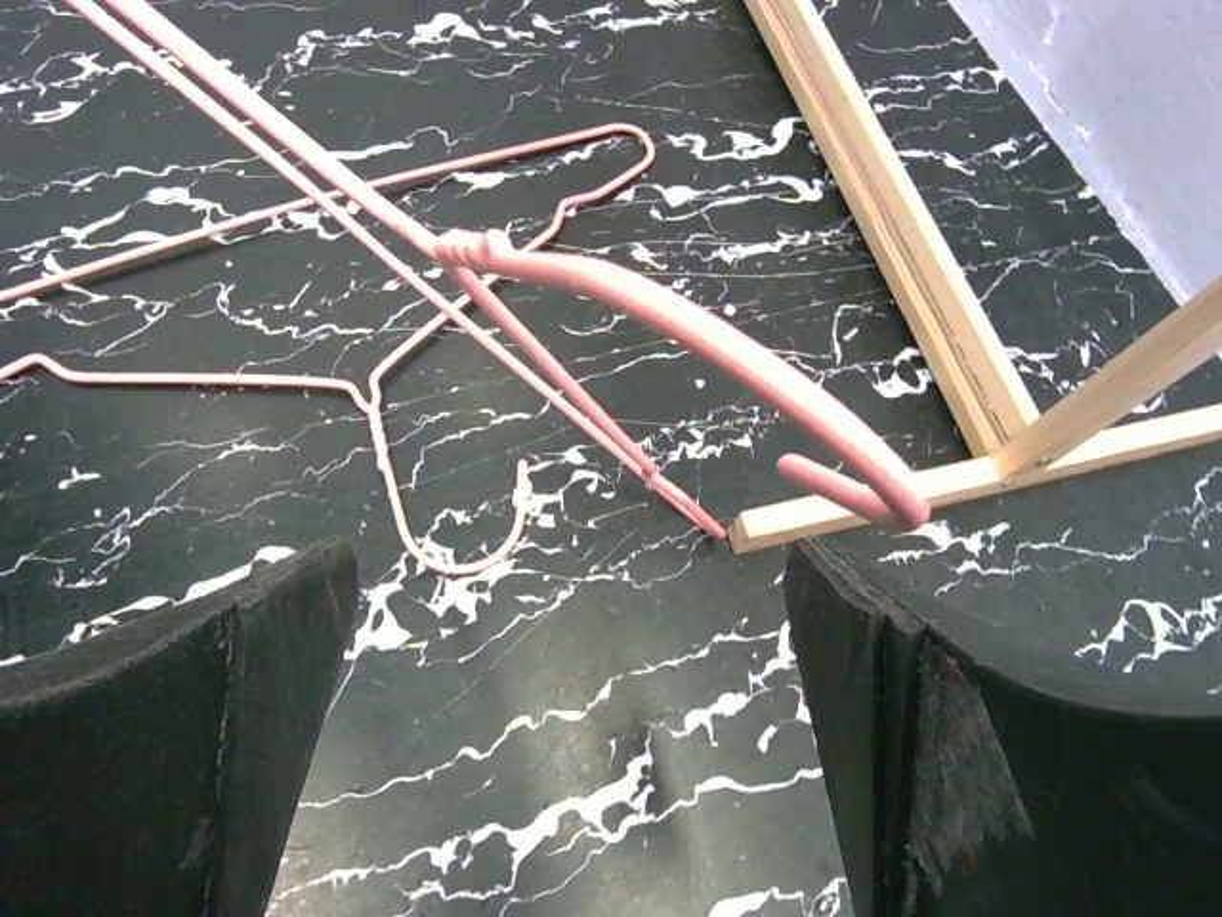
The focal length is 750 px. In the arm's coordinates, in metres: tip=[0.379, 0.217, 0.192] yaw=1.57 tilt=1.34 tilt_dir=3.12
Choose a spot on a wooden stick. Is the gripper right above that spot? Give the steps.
Wooden stick: at (990, 402)
Where the gripper would land: (544, 697)
Offset right in the image ≈ 0.200 m
Offset up in the image ≈ 0.127 m
Image right, in the arm's axes = (cos(yaw), sin(yaw)) = (cos(1.57), sin(1.57)) = (0.001, 1.000)
Image up, in the arm's axes = (-sin(yaw), cos(yaw)) = (-1.000, 0.001)
Move = offset right × image right + offset up × image up = 0.200 × (0.001, 1.000) + 0.127 × (-1.000, 0.001) = (-0.127, 0.200) m
Goal = tip + move = (0.379, 0.217) + (-0.127, 0.200) = (0.252, 0.417) m
Length of the move = √((-0.127)² + 0.200²) = 0.237 m
Lined up (within 0.02 m)? 0.237 ≥ 0.02, so no
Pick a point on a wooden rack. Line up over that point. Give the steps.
Wooden rack: at (1024, 447)
Where the gripper would land: (544, 697)
Offset right in the image ≈ 0.203 m
Offset up in the image ≈ 0.098 m
Image right, in the arm's axes = (cos(yaw), sin(yaw)) = (cos(1.57), sin(1.57)) = (0.001, 1.000)
Image up, in the arm's axes = (-sin(yaw), cos(yaw)) = (-1.000, 0.001)
Move = offset right × image right + offset up × image up = 0.203 × (0.001, 1.000) + 0.098 × (-1.000, 0.001) = (-0.098, 0.203) m
Goal = tip + move = (0.379, 0.217) + (-0.098, 0.203) = (0.281, 0.420) m
Length of the move = √((-0.098)² + 0.203²) = 0.225 m
Already lined up (within 0.02 m)? 0.225 ≥ 0.02, so no
